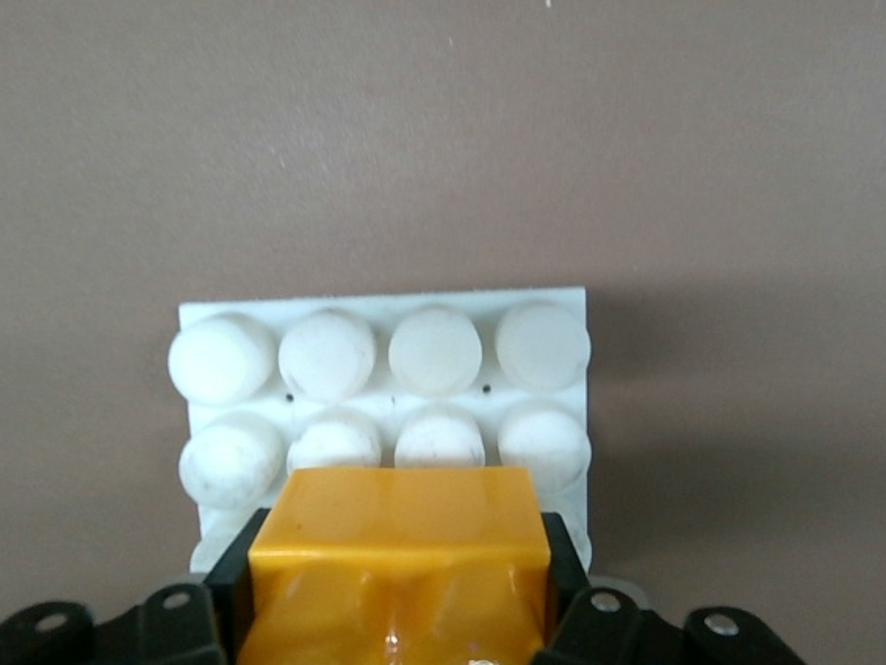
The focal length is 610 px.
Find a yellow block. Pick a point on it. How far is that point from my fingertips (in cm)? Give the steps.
Where the fingertips would meet: at (408, 538), depth ≈ 16.4 cm
Yellow block: at (390, 571), depth ≈ 12.3 cm
Forward = object depth − fingertip depth = 12.3 − 16.4 = -4.1 cm
Right of the fingertips ≈ -0.1 cm
Down from the fingertips ≈ -0.9 cm
Straight-line distance = √(forward² + right² + down²) = √((-4.1)² + (-0.1)² + (-0.9)²) = 4.2 cm
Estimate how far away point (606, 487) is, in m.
0.20
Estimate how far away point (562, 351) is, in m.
0.18
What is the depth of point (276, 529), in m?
0.13
